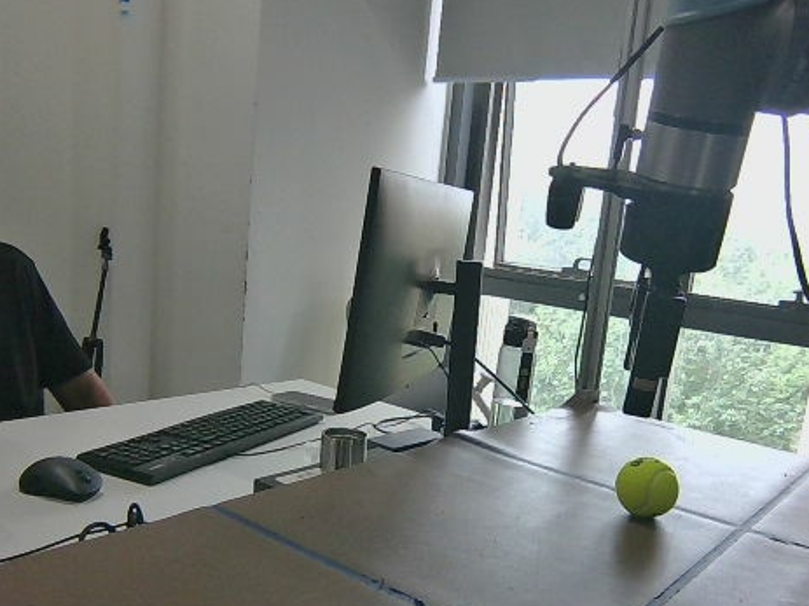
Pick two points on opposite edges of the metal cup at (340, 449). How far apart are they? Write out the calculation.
True span ≈ 5.6 cm
Edge pixels: (320, 449), (366, 449)
Span in pixels = 366 - 320 = 46 px
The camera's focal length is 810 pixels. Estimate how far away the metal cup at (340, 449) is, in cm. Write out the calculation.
Distance from the camera = focal length · true span / span in pixels = 810 · 5.6 / 46 = 98.6 cm
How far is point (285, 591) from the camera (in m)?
0.638
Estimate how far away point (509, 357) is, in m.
1.439
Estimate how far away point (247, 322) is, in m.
2.453
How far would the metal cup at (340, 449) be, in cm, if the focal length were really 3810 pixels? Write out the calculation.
Distance from the camera = focal length · true span / span in pixels = 3810 · 5.6 / 46 = 463.8 cm
